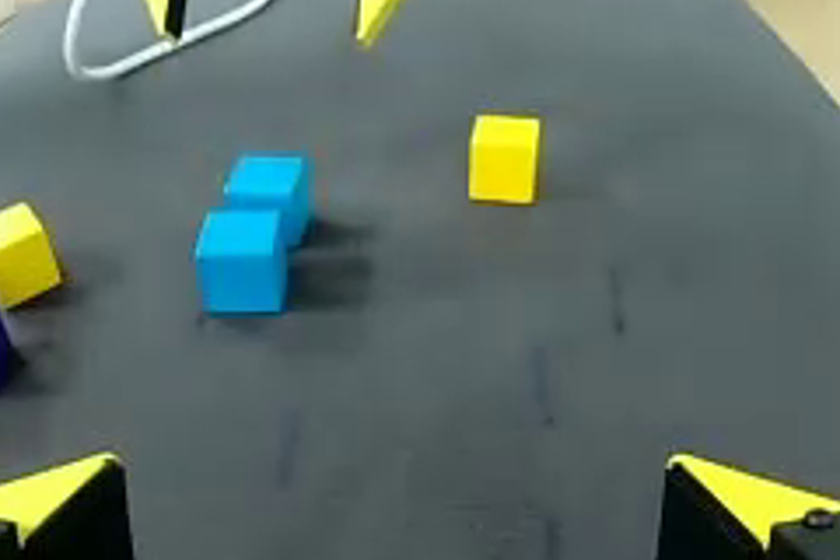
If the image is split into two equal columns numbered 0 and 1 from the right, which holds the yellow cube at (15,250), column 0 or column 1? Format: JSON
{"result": "column 1"}
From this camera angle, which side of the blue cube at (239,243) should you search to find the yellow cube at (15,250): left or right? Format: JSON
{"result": "left"}
